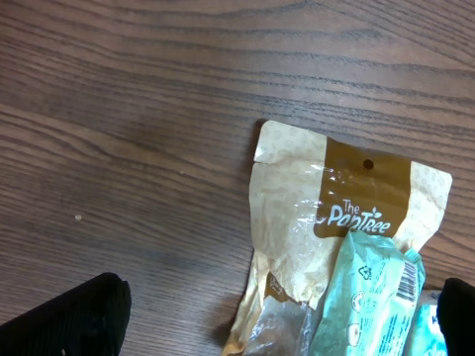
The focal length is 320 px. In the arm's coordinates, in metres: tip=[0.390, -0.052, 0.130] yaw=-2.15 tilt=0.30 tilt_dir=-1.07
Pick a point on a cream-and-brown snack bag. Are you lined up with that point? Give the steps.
Cream-and-brown snack bag: pixel (332, 188)
Going straight down, the gripper lands at: (254, 201)
Error right in the image ~ 0.048 m
Error up in the image ~ 0.007 m
Image right, in the arm's axes = (cos(yaw), sin(yaw)) = (cos(-2.15), sin(-2.15)) = (-0.547, -0.837)
Image up, in the arm's axes = (-sin(yaw), cos(yaw)) = (0.837, -0.547)
Move = error right * image right + error up * image up = 0.048 * (-0.547, -0.837) + 0.007 * (0.837, -0.547) = (-0.020, -0.044) m
Target = tip + move = (0.390, -0.052) + (-0.020, -0.044) = (0.370, -0.096) m
Length of the move = sqrt((-0.020)**2 + (-0.044)**2) = 0.048 m
Lined up (within 0.02 m)? 0.048 >= 0.02, so no
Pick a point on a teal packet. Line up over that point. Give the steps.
Teal packet: pixel (377, 280)
Going straight down, the gripper lands at: (254, 201)
Error right in the image ~ 0.075 m
Error up in the image ~ -0.049 m
Image right, in the arm's axes = (cos(yaw), sin(yaw)) = (cos(-2.15), sin(-2.15)) = (-0.547, -0.837)
Image up, in the arm's axes = (-sin(yaw), cos(yaw)) = (0.837, -0.547)
Move = error right * image right + error up * image up = 0.075 * (-0.547, -0.837) + (-0.049) * (0.837, -0.547) = (-0.082, -0.036) m
Target = tip + move = (0.390, -0.052) + (-0.082, -0.036) = (0.308, -0.088) m
Length of the move = sqrt((-0.082)**2 + (-0.036)**2) = 0.090 m
Lined up before the move (within 0.02 m)? 0.090 >= 0.02, so no
